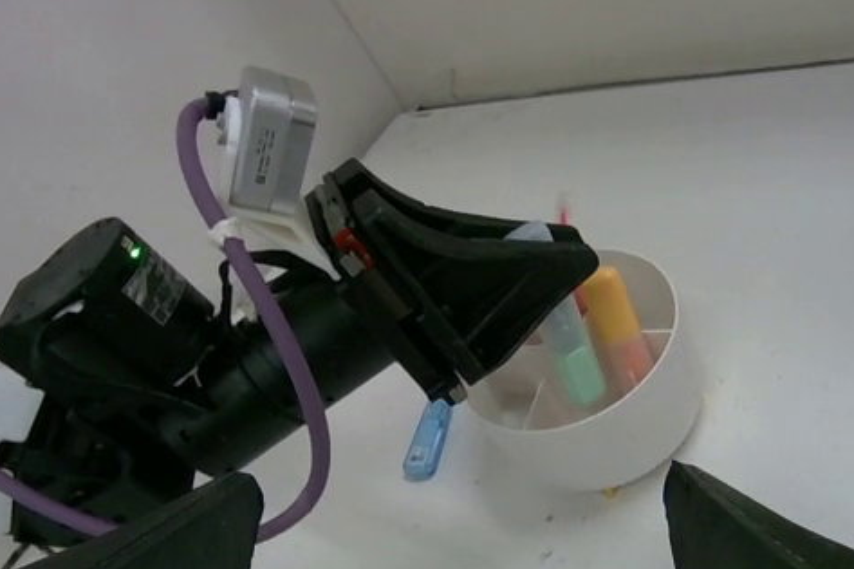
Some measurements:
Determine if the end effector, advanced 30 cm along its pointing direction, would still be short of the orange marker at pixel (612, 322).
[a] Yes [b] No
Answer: b
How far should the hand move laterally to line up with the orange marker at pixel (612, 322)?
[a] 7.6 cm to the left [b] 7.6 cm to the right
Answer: b
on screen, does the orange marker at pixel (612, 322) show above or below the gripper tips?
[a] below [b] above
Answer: b
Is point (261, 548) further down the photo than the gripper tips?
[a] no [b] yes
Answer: b
